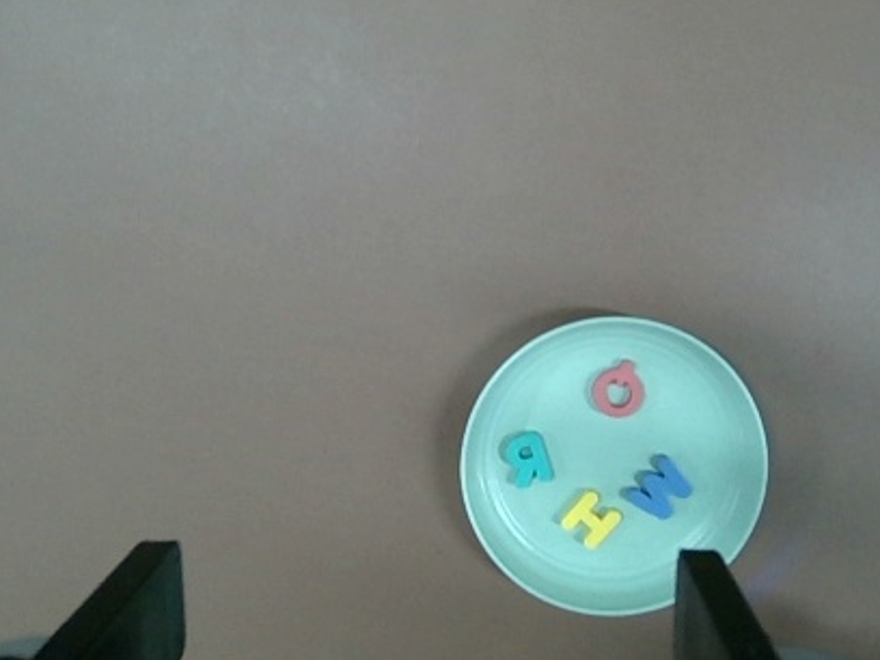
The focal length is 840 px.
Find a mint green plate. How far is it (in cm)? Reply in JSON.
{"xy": [699, 501], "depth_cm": 56.1}
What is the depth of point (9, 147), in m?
0.543
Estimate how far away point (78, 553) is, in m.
0.572
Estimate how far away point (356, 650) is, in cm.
58.0
